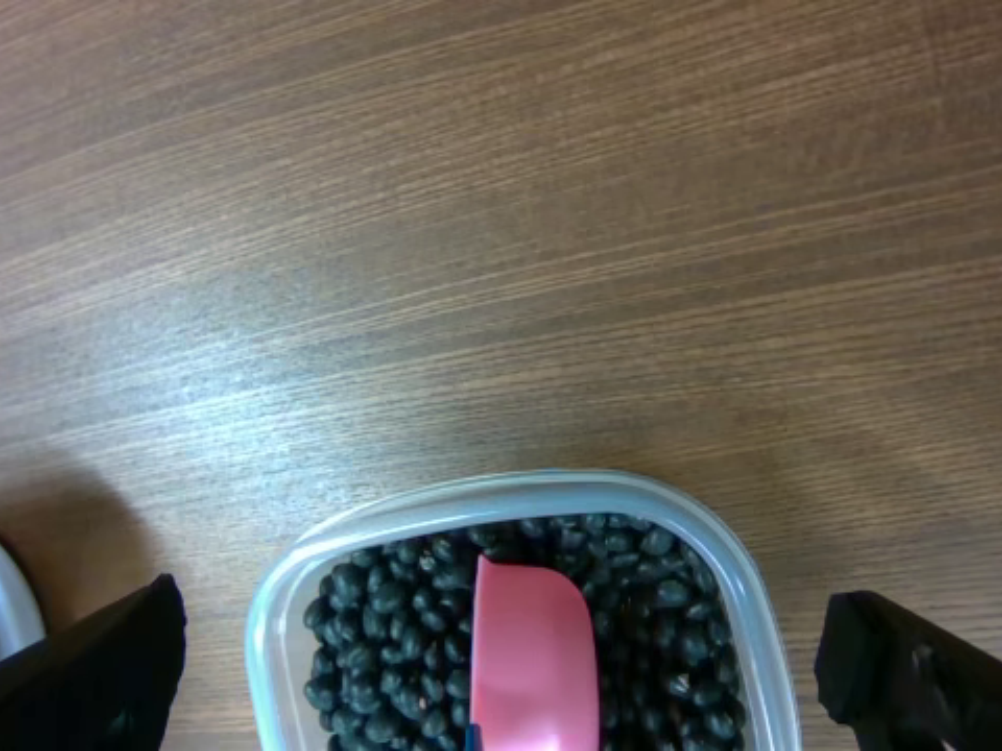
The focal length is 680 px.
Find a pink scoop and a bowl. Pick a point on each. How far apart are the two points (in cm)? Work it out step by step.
Pink scoop: at (535, 670), depth ~ 18.5 cm
Bowl: at (489, 499), depth ~ 19.4 cm
Offset across the image ~ 4.7 cm
Depth offset = 19.4 - 18.5 = 0.9 cm
Total distance = sqrt(offset across the image**2 + depth offset**2) = sqrt(4.7**2 + 0.9**2) = 4.8 cm
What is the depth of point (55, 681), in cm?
6.8
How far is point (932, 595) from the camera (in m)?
0.23
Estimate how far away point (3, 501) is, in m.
0.34
